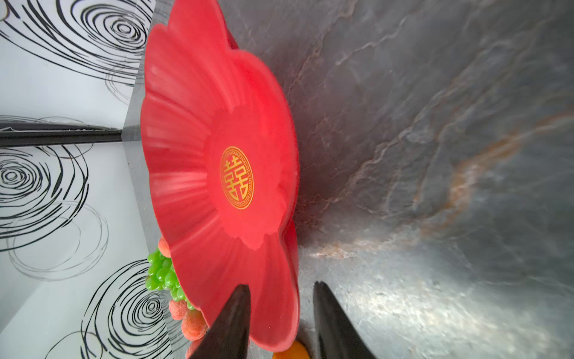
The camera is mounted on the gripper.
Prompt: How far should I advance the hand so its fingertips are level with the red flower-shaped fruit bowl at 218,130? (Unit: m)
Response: ~0.151 m

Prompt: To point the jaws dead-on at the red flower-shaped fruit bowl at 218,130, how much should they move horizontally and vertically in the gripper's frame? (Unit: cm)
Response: 6.3 cm to the left; 3.4 cm up

